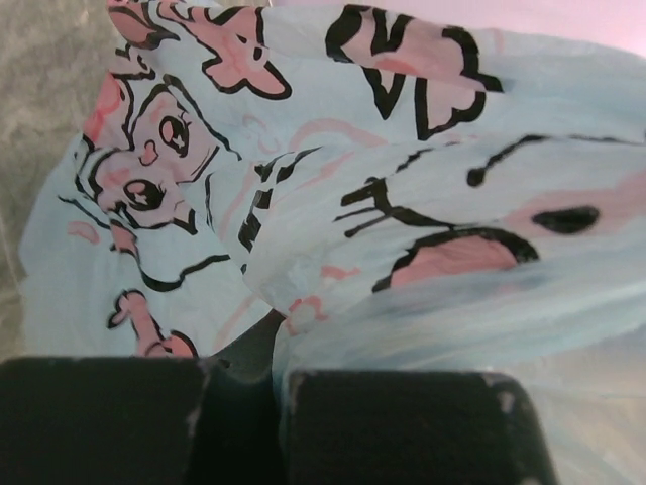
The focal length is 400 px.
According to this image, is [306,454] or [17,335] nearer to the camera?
[306,454]

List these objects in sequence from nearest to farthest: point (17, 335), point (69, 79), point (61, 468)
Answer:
point (61, 468) < point (17, 335) < point (69, 79)

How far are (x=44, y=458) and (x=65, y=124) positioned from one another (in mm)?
329

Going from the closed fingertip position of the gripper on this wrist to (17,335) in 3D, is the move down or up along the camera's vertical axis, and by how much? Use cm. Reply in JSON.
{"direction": "down", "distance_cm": 4.3}

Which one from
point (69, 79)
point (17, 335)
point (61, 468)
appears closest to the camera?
point (61, 468)

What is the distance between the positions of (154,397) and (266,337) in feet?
0.198

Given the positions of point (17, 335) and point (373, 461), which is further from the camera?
point (17, 335)

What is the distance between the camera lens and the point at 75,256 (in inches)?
10.72

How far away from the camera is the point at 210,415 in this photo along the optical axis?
3.7 cm

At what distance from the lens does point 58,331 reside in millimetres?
261

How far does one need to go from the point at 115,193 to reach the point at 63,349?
0.109 m

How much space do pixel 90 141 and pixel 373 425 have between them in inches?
12.41

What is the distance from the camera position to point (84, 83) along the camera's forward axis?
0.992ft

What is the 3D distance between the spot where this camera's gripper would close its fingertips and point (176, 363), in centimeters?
11.6

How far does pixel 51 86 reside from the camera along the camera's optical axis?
28.1cm

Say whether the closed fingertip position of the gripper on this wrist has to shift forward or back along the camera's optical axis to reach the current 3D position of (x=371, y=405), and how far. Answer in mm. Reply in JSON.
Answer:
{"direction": "back", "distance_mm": 118}

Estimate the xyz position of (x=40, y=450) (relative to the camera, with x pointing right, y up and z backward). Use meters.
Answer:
(-0.021, -0.016, -0.030)

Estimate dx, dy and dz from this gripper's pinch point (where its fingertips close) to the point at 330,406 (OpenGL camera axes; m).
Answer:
(0.007, 0.005, 0.118)

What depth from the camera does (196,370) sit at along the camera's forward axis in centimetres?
3.4

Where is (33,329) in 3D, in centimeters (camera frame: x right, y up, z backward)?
(-19.2, -5.7, -26.1)

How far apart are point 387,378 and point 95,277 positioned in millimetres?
283

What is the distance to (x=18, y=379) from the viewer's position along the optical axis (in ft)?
0.108

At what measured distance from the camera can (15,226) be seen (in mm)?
264

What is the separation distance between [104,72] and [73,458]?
0.363m

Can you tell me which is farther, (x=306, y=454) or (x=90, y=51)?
(x=90, y=51)

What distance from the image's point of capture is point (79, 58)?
297mm

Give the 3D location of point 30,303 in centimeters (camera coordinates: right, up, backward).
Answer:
(-19.6, -4.0, -26.4)
